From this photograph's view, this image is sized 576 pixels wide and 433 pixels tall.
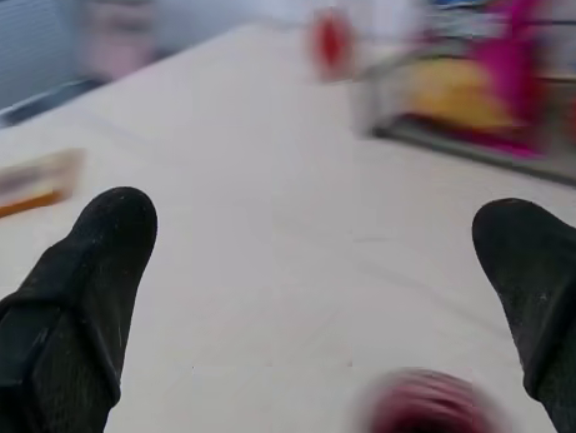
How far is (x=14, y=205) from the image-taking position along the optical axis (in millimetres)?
506

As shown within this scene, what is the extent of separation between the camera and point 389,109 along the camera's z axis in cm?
50.4

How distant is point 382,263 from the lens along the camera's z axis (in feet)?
1.20

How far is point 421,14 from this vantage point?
1.317ft

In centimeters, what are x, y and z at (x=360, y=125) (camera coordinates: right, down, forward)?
(7.8, -9.7, 52.9)

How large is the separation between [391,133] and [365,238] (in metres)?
0.16

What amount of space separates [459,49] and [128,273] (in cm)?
37.5

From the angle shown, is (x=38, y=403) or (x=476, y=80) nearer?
(x=38, y=403)

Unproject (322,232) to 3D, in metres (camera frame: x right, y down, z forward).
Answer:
(0.028, 0.012, 0.403)

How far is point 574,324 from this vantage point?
0.07 metres

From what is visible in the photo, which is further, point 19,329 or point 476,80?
point 476,80

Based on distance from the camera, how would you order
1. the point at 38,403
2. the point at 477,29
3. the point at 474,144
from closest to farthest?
the point at 38,403, the point at 477,29, the point at 474,144

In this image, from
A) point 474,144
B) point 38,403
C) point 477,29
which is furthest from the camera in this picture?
point 474,144

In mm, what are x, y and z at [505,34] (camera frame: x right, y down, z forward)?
(163, -137, 368)

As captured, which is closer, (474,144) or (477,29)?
(477,29)

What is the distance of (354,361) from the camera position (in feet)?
0.99

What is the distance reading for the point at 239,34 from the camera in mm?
865

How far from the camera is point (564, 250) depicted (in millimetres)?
78

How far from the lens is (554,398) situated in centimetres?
8.1

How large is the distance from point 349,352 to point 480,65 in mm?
246

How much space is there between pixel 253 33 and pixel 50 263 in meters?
0.85
